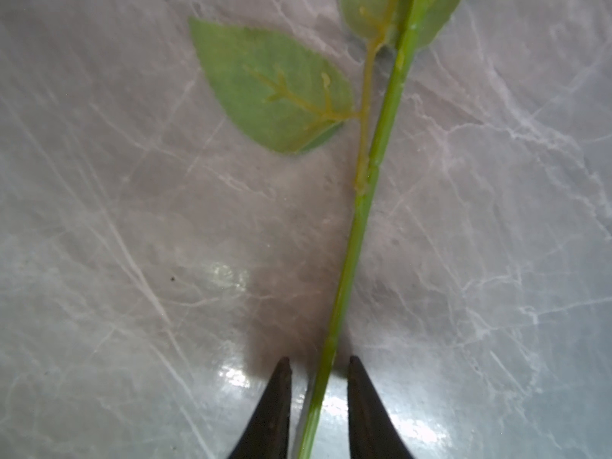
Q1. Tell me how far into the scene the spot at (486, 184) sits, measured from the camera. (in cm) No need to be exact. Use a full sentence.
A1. In camera coordinates, the spot at (486, 184) has a depth of 9cm.

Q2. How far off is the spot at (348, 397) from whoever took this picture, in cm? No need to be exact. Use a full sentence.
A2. Along the camera's viewing axis, the spot at (348, 397) is 9cm out.

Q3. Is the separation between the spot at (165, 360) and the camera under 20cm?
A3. yes

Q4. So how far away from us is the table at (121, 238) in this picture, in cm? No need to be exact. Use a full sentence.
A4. From where the picture was taken, the table at (121, 238) is about 9cm away.

